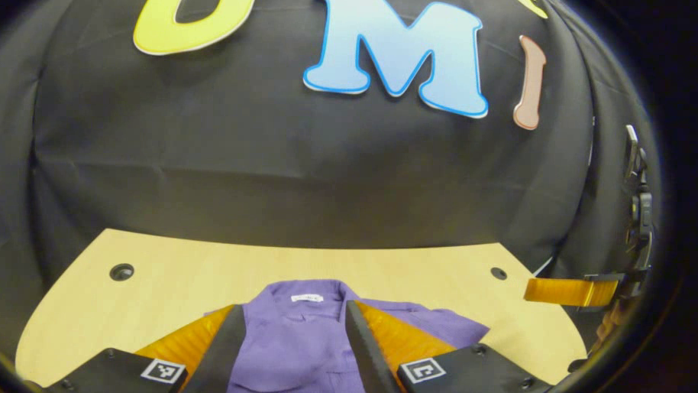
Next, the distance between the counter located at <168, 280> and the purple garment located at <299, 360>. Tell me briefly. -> Approximately 31.5 cm.
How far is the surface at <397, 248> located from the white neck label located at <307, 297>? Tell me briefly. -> Best guess: 28.9 cm.
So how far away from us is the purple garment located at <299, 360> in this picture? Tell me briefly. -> Approximately 26.8 cm.
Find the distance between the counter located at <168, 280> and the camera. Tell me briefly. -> The depth is 35.9 cm.
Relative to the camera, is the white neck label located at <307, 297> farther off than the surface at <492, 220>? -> no
